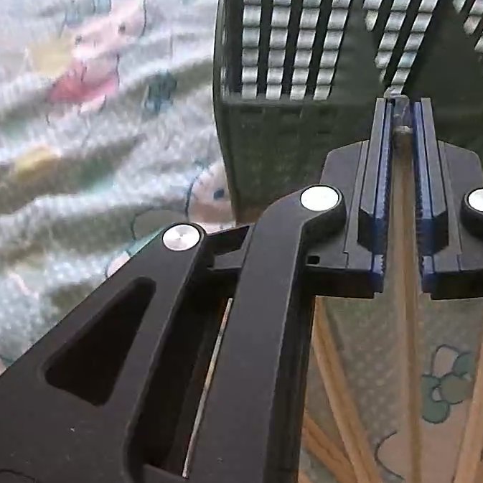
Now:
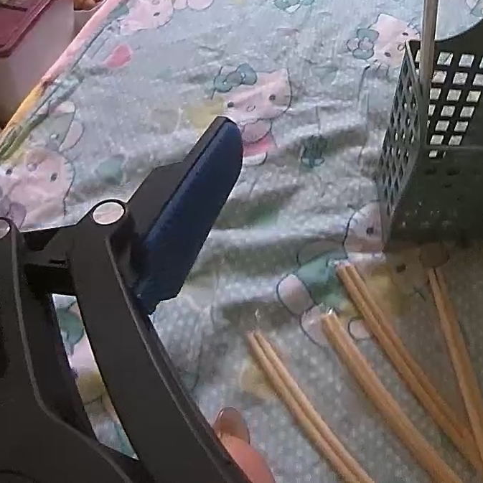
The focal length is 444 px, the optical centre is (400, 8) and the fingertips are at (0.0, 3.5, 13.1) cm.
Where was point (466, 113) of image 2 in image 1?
[332, 41]
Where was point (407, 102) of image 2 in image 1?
[224, 31]
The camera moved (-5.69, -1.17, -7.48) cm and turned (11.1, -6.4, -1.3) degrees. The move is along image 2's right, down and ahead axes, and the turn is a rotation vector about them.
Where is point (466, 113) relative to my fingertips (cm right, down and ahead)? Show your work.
Match in image 1: (332, 41)
Lens distortion: small
With the camera's turn undone = (332, 41) rotated by (-11.1, 6.4, 1.3) degrees = (379, 128)
Disparity in x = 379 - 466 = -87 px
Pixels from centre = 379 - 400 = -21 px
Depth = (focal length * move right - pixels from centre * move ahead) / disparity = (444 * (-5.69) - (-21) * (-7.48)) / (-87) = (-2526.36 - 157.08) / (-87) = -2683.44 / (-87) = 30.8 cm
Right of the camera: about 4.8 cm
Down from the camera: about 7.5 cm
From the fingertips = (right, down, depth) - fingertips = (4.8, 7.5, 30.8) - (0.0, 3.5, 13.1) = (4.8, 4.0, 17.7) cm
Between the fingers? no
